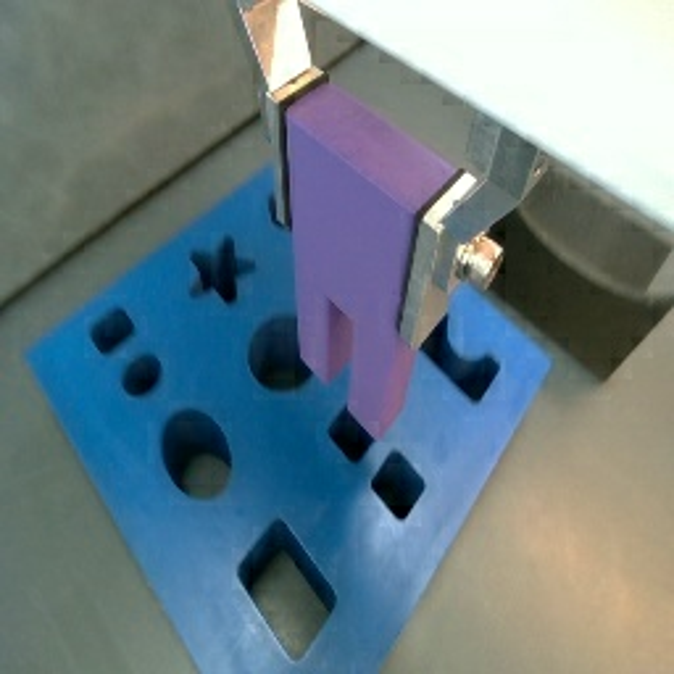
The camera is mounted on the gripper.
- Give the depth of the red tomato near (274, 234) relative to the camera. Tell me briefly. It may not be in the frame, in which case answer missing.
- missing
